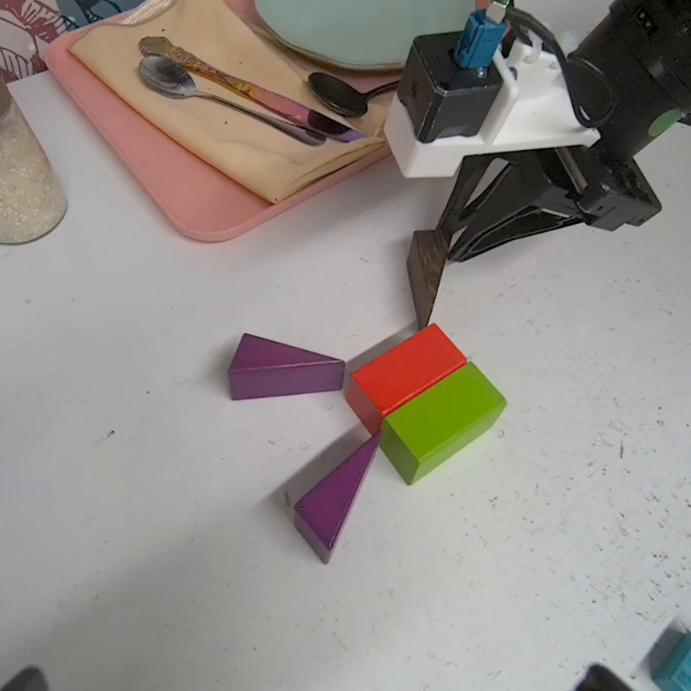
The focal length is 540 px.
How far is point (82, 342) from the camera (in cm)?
33.2
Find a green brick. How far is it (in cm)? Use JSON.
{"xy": [459, 408], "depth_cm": 28.1}
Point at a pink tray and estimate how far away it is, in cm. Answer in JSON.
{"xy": [213, 210], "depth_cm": 38.2}
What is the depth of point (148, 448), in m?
0.30
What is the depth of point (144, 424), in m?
0.30
